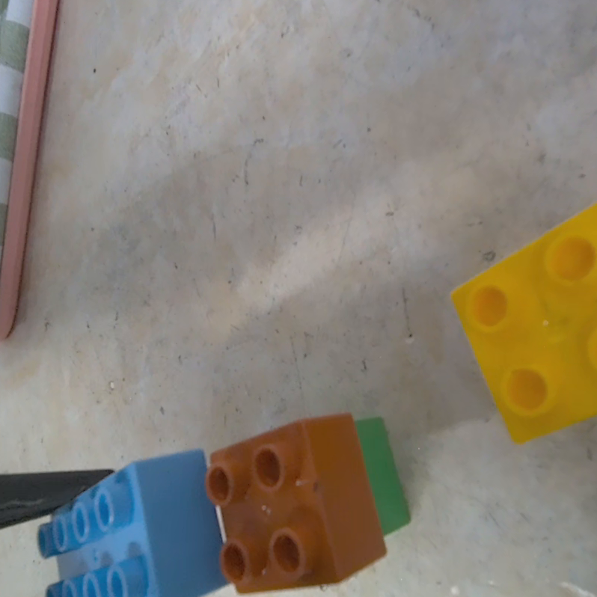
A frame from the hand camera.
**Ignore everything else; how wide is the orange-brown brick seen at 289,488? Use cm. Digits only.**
3.4

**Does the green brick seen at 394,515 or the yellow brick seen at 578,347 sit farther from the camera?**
green brick

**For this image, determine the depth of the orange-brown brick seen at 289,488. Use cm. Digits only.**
10.4

